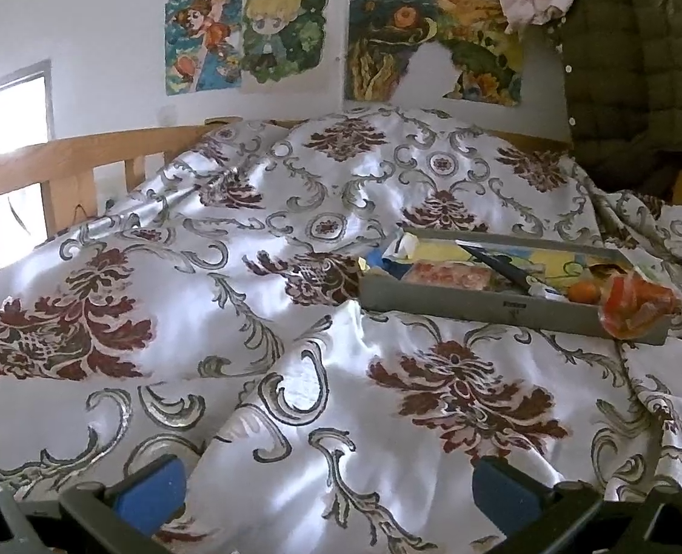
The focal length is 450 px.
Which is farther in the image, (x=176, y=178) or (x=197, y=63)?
(x=197, y=63)

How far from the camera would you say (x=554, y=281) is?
564 mm

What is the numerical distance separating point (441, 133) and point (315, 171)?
30.4cm

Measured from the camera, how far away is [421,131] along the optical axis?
910 mm

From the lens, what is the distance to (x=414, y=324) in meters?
0.43

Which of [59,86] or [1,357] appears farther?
[59,86]

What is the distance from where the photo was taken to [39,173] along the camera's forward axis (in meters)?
0.50

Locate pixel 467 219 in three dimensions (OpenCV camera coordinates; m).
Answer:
(0.216, -0.104, 0.755)

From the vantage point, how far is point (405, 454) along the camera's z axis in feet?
0.79

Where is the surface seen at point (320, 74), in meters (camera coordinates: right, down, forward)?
(-0.057, -0.607, 1.243)

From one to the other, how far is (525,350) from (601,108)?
0.82m

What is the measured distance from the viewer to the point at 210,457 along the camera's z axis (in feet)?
0.65

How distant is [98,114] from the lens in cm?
130.1

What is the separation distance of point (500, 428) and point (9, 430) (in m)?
0.32

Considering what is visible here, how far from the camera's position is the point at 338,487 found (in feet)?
0.68

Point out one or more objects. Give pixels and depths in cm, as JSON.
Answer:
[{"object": "shallow grey tray", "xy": [476, 307], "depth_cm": 44.3}, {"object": "dark green quilted jacket", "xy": [652, 70], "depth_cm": 72.2}, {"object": "red-patterned packet", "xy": [452, 277], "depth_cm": 49.1}, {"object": "floral bedspread", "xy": [203, 324], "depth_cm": 35.7}, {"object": "orange packet", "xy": [634, 303], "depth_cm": 37.8}]

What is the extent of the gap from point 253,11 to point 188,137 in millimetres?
508

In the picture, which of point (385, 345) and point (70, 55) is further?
point (70, 55)
